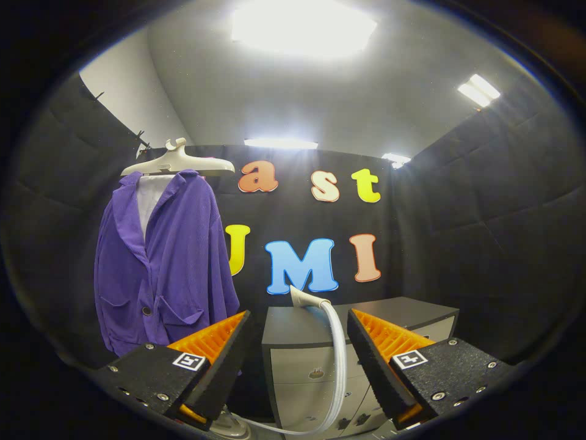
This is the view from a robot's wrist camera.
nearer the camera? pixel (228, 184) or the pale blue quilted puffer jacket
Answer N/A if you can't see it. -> N/A
